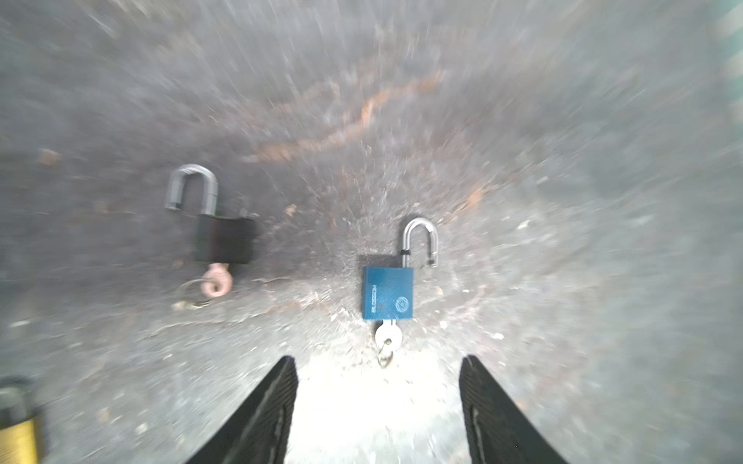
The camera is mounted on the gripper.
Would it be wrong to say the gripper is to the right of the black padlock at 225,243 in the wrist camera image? no
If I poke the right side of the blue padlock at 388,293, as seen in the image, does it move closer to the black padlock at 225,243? yes
